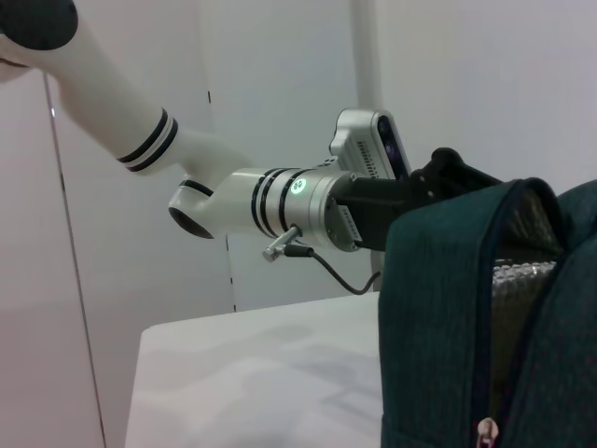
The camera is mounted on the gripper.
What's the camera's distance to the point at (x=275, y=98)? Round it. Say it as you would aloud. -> Five feet.
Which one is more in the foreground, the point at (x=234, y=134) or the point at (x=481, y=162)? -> The point at (x=481, y=162).
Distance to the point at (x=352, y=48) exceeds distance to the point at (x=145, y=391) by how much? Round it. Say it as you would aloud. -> Three feet.
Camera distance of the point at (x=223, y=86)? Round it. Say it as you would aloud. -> Five feet.
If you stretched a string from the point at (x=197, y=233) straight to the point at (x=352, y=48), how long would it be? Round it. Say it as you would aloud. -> Three feet.
